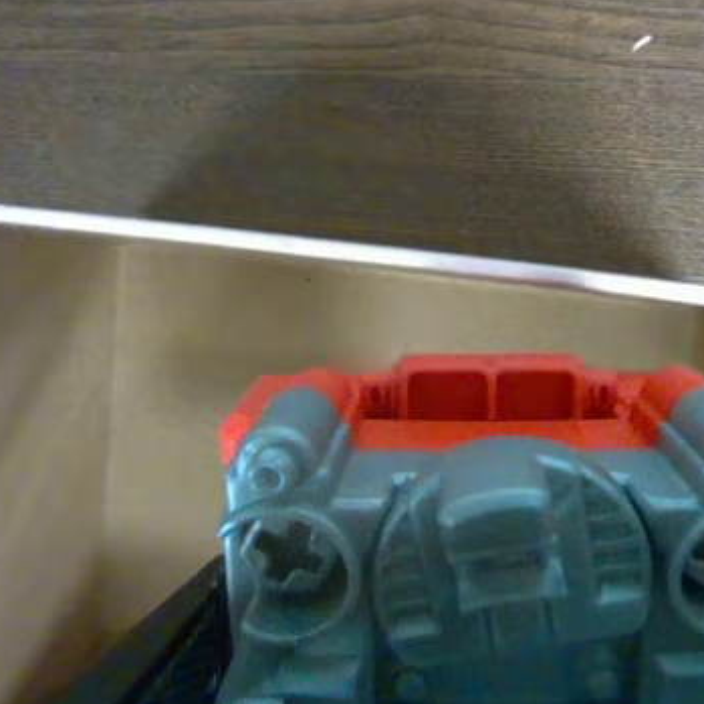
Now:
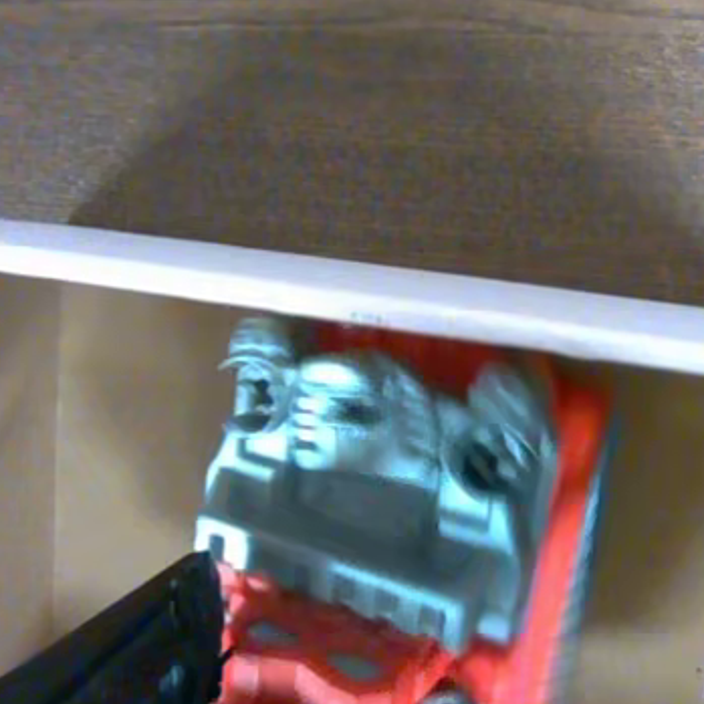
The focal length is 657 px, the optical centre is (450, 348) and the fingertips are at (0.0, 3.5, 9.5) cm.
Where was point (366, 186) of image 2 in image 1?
[398, 196]
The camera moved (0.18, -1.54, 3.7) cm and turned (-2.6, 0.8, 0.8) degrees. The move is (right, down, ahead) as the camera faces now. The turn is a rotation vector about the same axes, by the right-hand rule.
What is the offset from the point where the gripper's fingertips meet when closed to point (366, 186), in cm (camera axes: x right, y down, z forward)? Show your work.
Match in image 1: (398, 196)
Lens distortion: small
With the camera's turn undone = (398, 196) rotated by (2.6, -0.8, -0.8) degrees = (386, 165)
Shift in y = 165 - 186 = -21 px
Pixels from centre = 165 - 348 = -183 px
Depth = (focal length * move down - pixels from centre * move ahead) / shift = (657 * (-1.54) - (-183) * 3.7) / (-21) = (-1011.78 - (-677.1)) / (-21) = -334.68 / (-21) = 15.9 cm
Right of the camera = (x - centre x) * depth / focal length = (366 - 450) * 15.9 / 657 = -2.0 cm
Down from the camera = (y - centre y) * depth / focal length = (186 - 348) * 15.9 / 657 = -3.9 cm
From the fingertips = (right, down, depth) - fingertips = (-2.0, -3.9, 15.9) - (0.0, 3.5, 9.5) = (-2.0, -7.4, 6.4) cm
Would closing now pinch that exact spot? no
